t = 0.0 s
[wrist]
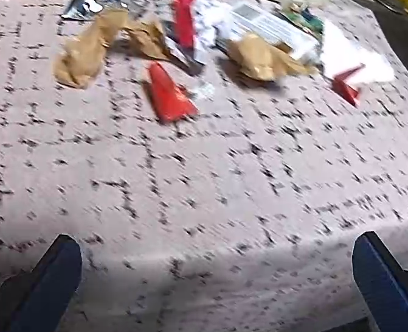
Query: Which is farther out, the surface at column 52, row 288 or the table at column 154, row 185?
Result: table at column 154, row 185
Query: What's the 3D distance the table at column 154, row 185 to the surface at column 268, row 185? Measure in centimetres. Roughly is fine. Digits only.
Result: 9
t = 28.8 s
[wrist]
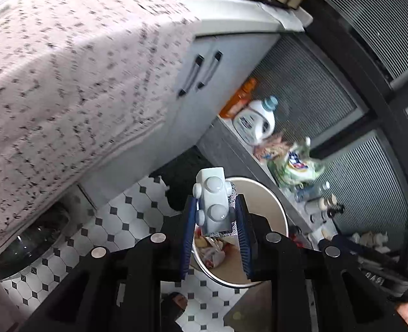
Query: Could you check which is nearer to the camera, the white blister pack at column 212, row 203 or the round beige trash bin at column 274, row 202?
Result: white blister pack
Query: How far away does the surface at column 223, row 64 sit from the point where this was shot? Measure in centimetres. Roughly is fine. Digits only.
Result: 45
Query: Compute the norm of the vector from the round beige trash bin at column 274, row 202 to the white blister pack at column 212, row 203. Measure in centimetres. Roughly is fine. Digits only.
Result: 37
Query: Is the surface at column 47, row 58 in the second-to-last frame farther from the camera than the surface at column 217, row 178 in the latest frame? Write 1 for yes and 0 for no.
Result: 1
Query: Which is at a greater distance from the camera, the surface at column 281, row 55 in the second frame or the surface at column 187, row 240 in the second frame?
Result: surface at column 281, row 55 in the second frame
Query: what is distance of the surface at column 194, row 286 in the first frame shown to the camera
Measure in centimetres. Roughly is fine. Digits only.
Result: 26
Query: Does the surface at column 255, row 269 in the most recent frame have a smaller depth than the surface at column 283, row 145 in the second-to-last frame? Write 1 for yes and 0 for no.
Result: 1
